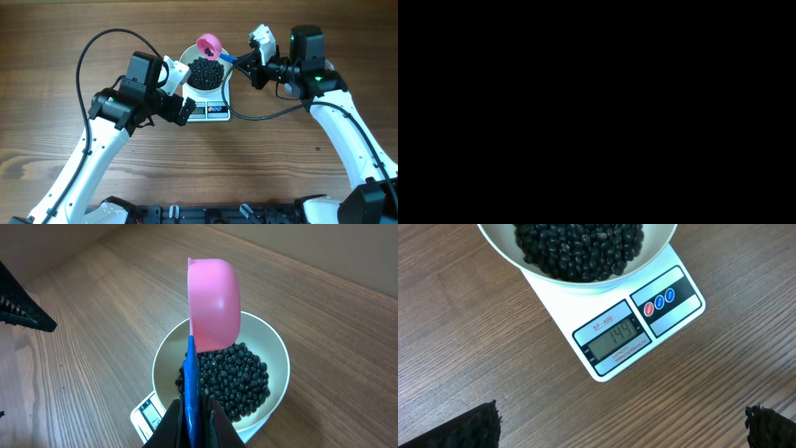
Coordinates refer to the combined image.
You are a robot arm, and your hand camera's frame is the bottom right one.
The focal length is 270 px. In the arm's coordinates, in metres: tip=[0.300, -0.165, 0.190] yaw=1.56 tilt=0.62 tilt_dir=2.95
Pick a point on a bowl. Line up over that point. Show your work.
Bowl: pixel (665, 230)
Spot straight below the gripper: (606, 383)
Gap right in the picture ≈ 0.044 m
Gap up in the picture ≈ 0.134 m
Picture right, in the arm's axes = (cos(yaw), sin(yaw)) = (cos(1.56), sin(1.56)) = (0.011, 1.000)
Picture up, in the arm's axes = (-sin(yaw), cos(yaw)) = (-1.000, 0.011)
Move = gap right · picture right + gap up · picture up = 0.044 · (0.011, 1.000) + 0.134 · (-1.000, 0.011) = (-0.134, 0.045) m
Target = tip + move = (0.300, -0.165) + (-0.134, 0.045) = (0.166, -0.120) m
Length of the move = √((-0.134)² + 0.045²) = 0.141 m
Lined up before moving (within 0.02 m)? 0.141 ≥ 0.02, so no
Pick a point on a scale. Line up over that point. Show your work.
Scale: pixel (675, 310)
Spot straight below the gripper: (606, 383)
Gap right in the picture ≈ 0.074 m
Gap up in the picture ≈ 0.079 m
Picture right, in the arm's axes = (cos(yaw), sin(yaw)) = (cos(1.56), sin(1.56)) = (0.011, 1.000)
Picture up, in the arm's axes = (-sin(yaw), cos(yaw)) = (-1.000, 0.011)
Move = gap right · picture right + gap up · picture up = 0.074 · (0.011, 1.000) + 0.079 · (-1.000, 0.011) = (-0.078, 0.075) m
Target = tip + move = (0.300, -0.165) + (-0.078, 0.075) = (0.222, -0.090) m
Length of the move = √((-0.078)² + 0.075²) = 0.108 m
Lined up before moving (within 0.02 m)? 0.108 ≥ 0.02, so no
